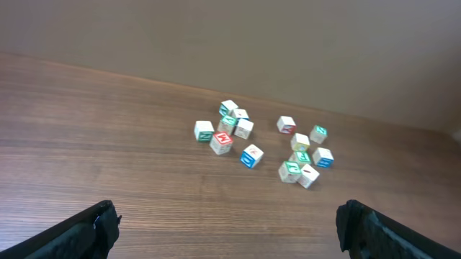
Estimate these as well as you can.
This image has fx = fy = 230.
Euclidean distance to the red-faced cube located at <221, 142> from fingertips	35 centimetres
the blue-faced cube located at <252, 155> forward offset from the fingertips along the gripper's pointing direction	31 centimetres
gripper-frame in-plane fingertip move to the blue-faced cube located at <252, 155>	4 centimetres to the right and 17 centimetres down
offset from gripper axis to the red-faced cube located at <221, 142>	2 centimetres to the left and 15 centimetres down
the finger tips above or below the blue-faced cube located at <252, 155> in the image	below
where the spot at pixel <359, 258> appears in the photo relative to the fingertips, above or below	below
